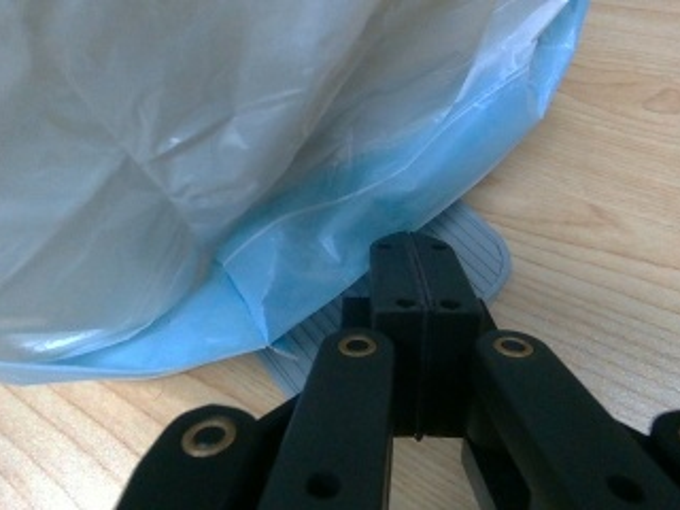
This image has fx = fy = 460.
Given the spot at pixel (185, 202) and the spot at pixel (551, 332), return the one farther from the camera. the spot at pixel (551, 332)
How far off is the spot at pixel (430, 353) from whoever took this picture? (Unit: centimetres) around 7.6 cm
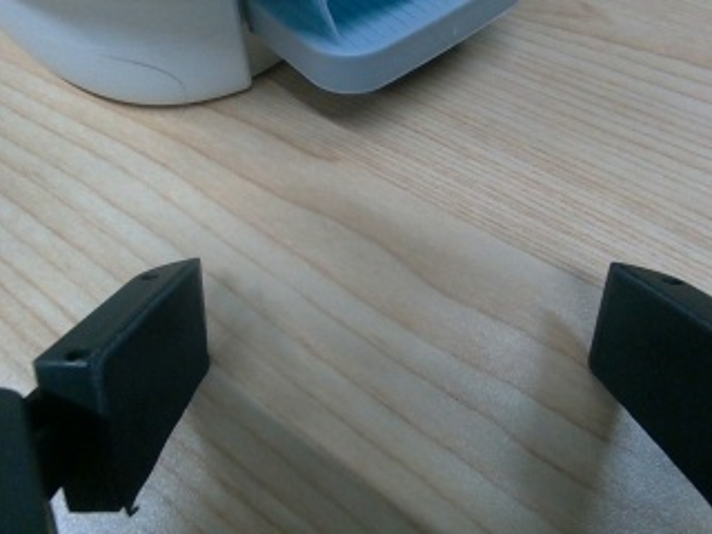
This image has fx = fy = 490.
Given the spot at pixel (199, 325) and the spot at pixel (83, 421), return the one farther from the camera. the spot at pixel (199, 325)
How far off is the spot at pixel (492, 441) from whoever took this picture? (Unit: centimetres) around 9.3 cm
